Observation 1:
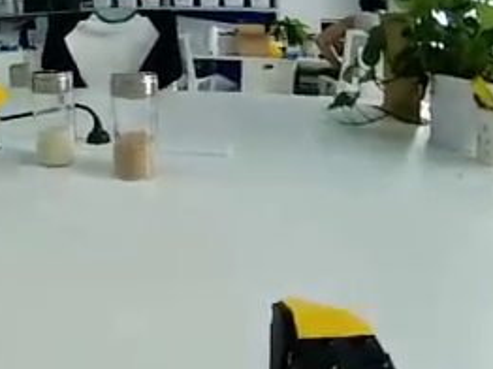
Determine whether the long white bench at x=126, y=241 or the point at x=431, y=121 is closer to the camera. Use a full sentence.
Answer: It looks like the long white bench at x=126, y=241 is nearer.
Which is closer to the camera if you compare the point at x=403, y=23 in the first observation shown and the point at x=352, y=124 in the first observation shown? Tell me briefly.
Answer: It's the point at x=403, y=23 in the first observation shown.
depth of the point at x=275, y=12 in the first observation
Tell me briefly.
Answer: Estimated at 4637 mm.
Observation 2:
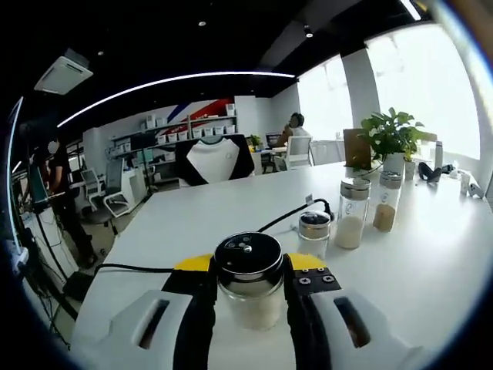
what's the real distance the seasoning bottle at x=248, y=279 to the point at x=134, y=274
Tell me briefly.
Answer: Estimated: 264 mm.
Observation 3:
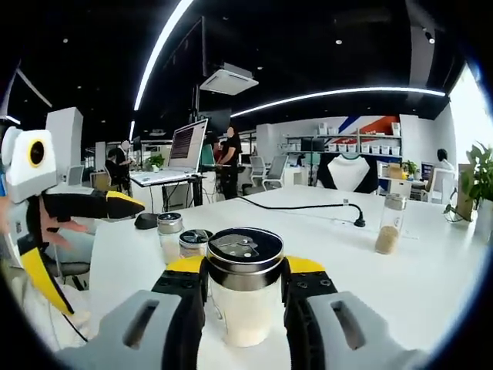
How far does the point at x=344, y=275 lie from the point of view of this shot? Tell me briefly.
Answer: 197 mm or so.
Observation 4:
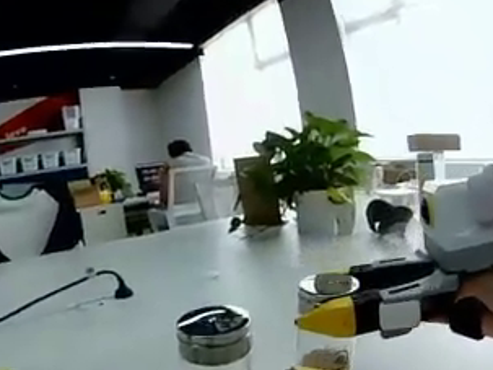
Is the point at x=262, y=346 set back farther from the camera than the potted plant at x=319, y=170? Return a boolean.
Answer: false
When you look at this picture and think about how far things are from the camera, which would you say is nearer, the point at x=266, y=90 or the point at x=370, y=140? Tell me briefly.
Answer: The closer one is the point at x=370, y=140.
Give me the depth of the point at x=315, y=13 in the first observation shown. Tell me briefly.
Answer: Estimated at 4695 mm.
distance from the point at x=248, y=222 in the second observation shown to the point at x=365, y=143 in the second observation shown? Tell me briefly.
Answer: It comes to 812 mm.
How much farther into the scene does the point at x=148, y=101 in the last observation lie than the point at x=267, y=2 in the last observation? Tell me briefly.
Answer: I'd say 2318 mm.
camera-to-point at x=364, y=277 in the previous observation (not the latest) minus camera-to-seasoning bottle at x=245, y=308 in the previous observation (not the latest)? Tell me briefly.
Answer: The gap is 89 mm.
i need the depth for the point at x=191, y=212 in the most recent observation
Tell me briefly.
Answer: Around 2554 mm.
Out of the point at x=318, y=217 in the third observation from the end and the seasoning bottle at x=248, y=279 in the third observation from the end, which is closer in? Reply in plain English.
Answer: Closer: the seasoning bottle at x=248, y=279 in the third observation from the end
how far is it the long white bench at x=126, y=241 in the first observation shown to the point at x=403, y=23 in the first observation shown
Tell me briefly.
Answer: Best guess: 626 mm.
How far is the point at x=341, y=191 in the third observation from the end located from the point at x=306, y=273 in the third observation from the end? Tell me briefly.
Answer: It comes to 194 mm.
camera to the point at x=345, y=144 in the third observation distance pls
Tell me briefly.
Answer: Roughly 4125 mm.
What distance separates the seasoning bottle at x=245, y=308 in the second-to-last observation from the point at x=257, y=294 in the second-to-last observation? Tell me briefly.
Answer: 17 mm
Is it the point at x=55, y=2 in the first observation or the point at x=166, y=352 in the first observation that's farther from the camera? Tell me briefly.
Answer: The point at x=55, y=2 in the first observation is deeper.
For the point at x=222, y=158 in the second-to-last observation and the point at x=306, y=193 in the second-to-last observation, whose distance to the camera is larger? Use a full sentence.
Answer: The more distant is the point at x=222, y=158 in the second-to-last observation.
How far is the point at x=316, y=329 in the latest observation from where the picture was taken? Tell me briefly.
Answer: Depth: 240 mm.
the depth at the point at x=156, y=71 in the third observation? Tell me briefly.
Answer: Approximately 2468 mm.
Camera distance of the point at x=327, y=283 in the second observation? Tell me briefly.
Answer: Looks like 65 mm.
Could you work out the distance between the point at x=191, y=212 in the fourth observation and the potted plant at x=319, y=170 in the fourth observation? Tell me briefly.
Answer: approx 1719 mm
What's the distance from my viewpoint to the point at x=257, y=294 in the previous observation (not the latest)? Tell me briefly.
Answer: It's roughly 87 mm from the lens.
